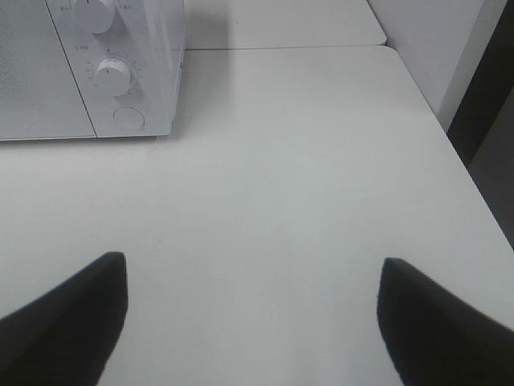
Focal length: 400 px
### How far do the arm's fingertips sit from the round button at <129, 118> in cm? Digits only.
41.5

